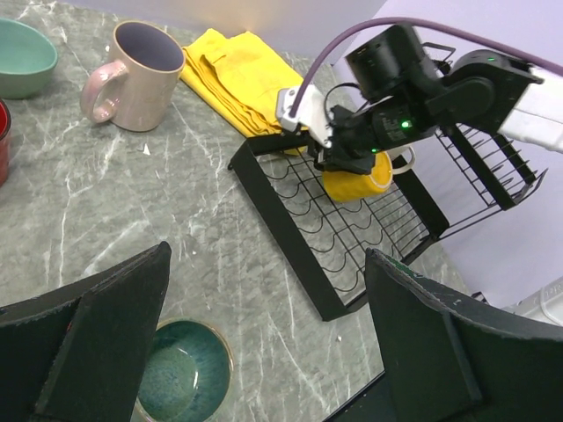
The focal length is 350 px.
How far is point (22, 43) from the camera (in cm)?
40.7
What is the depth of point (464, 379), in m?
0.07
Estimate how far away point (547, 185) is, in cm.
66.5
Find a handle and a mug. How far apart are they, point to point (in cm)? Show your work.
Handle: pixel (112, 70), depth ≈ 38.6 cm
Mug: pixel (132, 87), depth ≈ 41.5 cm
Offset in the image plane ≈ 1.4 cm
Depth offset = 41.5 - 38.6 = 2.9 cm
Distance = √(offset in the image plane² + depth offset²) = √(1.4² + 2.9²) = 3.2 cm
